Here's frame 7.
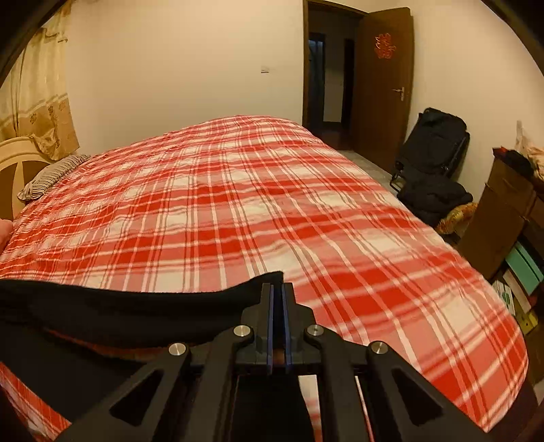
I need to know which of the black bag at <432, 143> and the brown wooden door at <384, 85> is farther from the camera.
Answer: the brown wooden door
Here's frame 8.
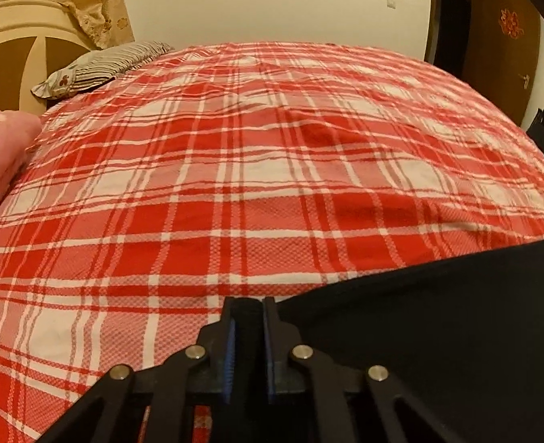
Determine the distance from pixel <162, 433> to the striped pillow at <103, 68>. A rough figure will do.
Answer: roughly 0.9 metres
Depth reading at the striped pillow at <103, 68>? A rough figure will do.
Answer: roughly 0.5 metres
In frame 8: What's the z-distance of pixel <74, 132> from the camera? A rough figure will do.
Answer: roughly 0.3 metres
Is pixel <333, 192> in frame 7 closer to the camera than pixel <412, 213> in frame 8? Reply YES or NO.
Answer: NO
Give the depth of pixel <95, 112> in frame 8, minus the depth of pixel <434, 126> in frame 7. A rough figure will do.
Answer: -0.9 metres
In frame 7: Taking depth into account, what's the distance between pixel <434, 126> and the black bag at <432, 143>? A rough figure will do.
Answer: roughly 0.2 metres
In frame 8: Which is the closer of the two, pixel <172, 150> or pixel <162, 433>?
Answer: pixel <162, 433>
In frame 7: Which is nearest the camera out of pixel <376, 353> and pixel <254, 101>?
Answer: pixel <376, 353>
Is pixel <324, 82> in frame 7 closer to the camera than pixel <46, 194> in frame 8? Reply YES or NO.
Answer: NO
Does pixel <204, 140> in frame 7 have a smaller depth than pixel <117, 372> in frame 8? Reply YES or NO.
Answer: NO
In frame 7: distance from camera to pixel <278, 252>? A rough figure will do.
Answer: roughly 0.3 metres
